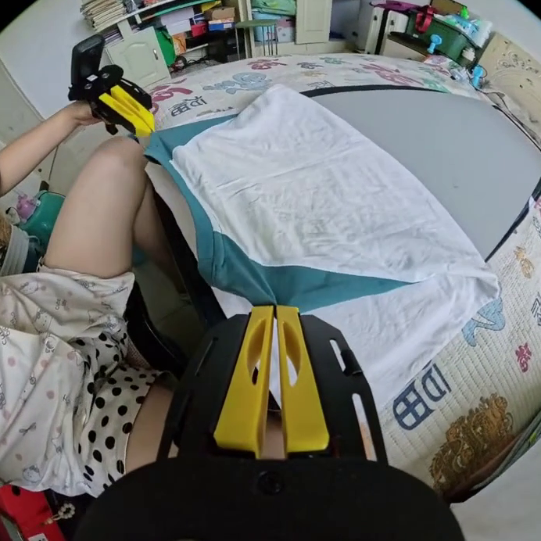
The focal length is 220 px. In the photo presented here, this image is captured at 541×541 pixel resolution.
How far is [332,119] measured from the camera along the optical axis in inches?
24.05

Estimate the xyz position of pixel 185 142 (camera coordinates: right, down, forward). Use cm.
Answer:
(-24.3, -38.5, 57.8)

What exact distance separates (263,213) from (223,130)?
345 millimetres

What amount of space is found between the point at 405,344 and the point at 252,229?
1.249 feet

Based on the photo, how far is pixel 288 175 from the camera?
0.51 m

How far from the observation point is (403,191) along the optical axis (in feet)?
1.59

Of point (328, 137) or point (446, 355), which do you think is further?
point (328, 137)

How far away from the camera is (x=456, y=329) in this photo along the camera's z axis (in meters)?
0.37

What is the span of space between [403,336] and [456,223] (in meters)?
0.35

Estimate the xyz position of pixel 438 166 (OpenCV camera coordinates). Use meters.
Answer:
(0.506, -0.346, 0.536)

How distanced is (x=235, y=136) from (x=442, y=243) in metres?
0.60

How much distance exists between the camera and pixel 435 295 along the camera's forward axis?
0.39 m

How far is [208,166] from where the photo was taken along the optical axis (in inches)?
20.84

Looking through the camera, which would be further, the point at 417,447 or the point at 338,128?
the point at 338,128

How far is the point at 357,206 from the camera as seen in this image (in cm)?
46.8

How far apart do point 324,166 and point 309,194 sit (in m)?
0.10

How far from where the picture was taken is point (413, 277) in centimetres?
40.1

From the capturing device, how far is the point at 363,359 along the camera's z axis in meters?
0.35

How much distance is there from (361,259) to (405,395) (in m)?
0.28

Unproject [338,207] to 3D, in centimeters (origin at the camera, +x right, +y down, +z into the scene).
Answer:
(14.8, -14.1, 46.8)

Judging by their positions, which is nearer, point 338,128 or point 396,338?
point 396,338
